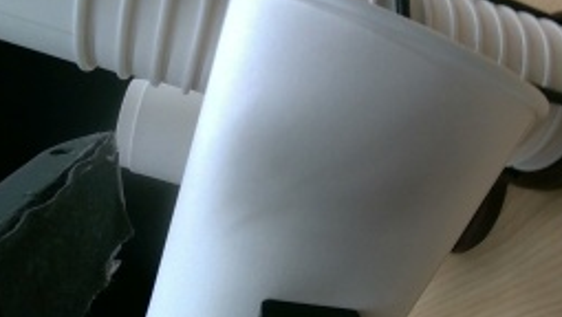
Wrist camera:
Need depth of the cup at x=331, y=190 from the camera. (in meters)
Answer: 0.094 m
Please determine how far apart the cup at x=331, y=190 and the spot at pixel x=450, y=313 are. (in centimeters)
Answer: 29.9 cm
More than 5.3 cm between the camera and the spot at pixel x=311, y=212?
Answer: yep
